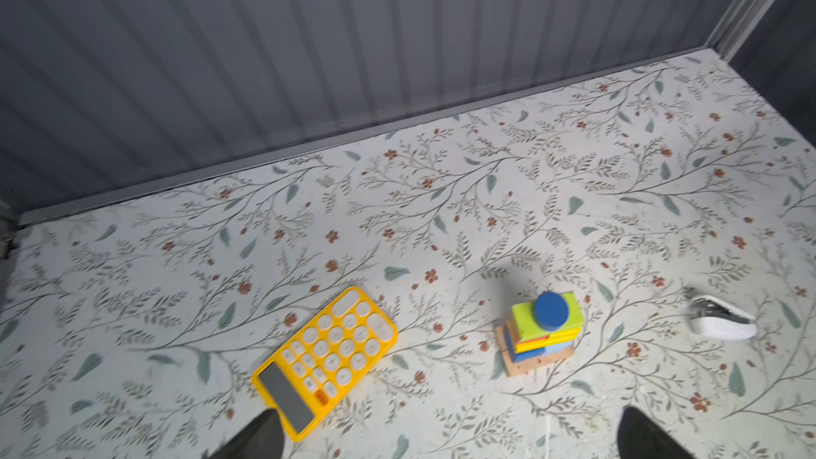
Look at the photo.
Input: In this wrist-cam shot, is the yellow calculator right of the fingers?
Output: no
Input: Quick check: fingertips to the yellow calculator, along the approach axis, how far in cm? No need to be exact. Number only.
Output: 22
